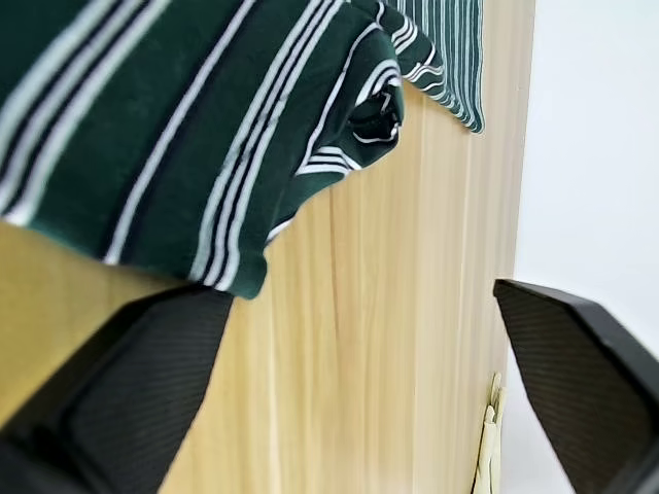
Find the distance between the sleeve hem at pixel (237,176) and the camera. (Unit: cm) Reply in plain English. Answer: The sleeve hem at pixel (237,176) sits 8.8cm from the camera.
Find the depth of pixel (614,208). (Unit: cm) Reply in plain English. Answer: The z-distance from the camera to pixel (614,208) is 55.1cm.
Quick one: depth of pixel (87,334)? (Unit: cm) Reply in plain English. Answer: Pixel (87,334) appears at a camera distance of 7.0cm.
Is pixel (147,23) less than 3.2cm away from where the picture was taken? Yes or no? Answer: No
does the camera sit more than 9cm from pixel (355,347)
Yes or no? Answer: Yes
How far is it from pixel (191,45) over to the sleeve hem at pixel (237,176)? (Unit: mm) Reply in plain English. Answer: The actual distance between pixel (191,45) and the sleeve hem at pixel (237,176) is close to 31mm.
